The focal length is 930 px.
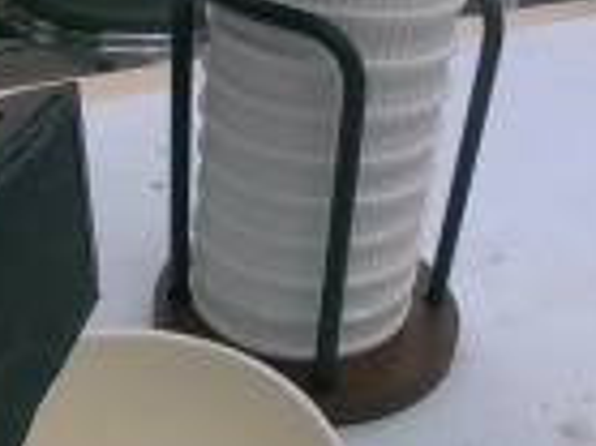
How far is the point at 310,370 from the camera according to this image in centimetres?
29.9

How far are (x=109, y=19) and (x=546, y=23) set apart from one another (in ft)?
2.278

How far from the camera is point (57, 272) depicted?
92 millimetres

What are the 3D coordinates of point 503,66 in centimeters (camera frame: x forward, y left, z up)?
(59.0, -13.4, 10.2)

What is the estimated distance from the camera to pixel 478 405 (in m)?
0.313

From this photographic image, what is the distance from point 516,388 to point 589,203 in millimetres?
150

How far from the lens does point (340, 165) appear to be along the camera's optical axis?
0.256 m

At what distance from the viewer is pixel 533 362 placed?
0.336 m

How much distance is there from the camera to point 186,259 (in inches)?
12.80

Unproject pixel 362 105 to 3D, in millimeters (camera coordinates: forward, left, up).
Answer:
(246, -17, 32)

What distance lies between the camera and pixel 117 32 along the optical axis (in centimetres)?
120.8

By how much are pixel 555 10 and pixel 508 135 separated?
31.1 cm

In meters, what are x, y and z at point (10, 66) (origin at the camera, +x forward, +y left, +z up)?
(2.083, 0.632, 0.350)

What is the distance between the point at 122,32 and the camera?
120.9 centimetres

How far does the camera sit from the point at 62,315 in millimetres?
94
